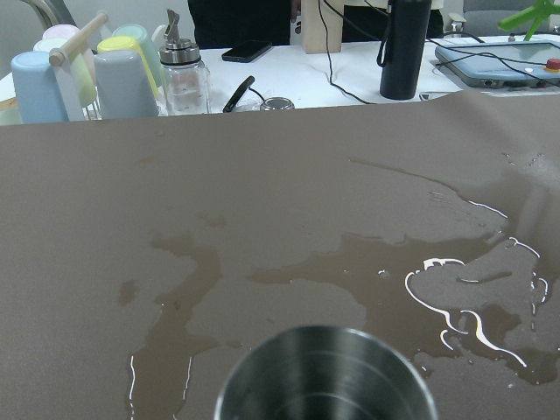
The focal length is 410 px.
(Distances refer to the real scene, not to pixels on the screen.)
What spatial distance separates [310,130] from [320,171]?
0.088 m

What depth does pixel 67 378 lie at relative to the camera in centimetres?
22.1

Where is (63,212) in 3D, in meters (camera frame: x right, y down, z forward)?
(-0.184, 0.000, 0.344)

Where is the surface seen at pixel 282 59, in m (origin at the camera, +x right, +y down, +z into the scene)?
(0.004, -0.381, 1.017)

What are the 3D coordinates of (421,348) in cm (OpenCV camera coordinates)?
(8.1, 7.8, 23.4)

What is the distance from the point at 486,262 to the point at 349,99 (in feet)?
1.907

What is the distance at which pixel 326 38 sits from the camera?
1.042 metres

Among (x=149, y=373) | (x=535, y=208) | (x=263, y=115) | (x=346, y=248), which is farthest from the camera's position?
(x=263, y=115)

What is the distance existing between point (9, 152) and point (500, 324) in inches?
18.77

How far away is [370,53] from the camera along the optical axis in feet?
3.458

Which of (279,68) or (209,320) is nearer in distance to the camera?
(209,320)

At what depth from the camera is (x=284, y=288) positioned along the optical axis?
27.2 centimetres

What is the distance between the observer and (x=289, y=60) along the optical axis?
1.016m

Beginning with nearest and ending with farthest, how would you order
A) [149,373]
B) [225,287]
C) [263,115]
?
[149,373], [225,287], [263,115]

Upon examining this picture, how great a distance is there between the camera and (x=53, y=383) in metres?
0.219

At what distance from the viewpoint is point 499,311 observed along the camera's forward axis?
0.253m

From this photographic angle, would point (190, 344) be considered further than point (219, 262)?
No

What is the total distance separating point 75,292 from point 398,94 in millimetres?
701

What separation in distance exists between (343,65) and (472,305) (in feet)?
2.729

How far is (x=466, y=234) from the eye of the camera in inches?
12.34

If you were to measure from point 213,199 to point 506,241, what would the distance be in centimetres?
23.6

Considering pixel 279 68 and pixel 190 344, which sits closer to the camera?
pixel 190 344

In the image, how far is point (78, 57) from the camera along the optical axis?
1.809ft
